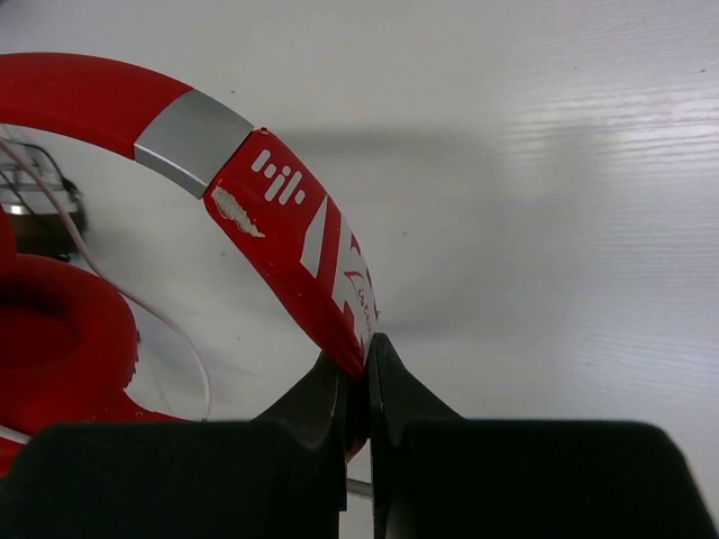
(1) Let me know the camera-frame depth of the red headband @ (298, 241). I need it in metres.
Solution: In camera coordinates, the red headband @ (298, 241) has a depth of 0.092 m.
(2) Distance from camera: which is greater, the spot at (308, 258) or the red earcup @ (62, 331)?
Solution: Depth comparison of the spot at (308, 258) and the red earcup @ (62, 331): the farther is the red earcup @ (62, 331).
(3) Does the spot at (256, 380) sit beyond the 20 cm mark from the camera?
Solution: Yep
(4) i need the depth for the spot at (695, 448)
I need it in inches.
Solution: The distance from the camera to the spot at (695, 448) is 11.4 in.
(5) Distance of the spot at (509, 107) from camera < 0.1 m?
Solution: Nope
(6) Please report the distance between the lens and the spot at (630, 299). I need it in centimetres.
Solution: In this image, the depth of the spot at (630, 299) is roughly 28.1 cm.
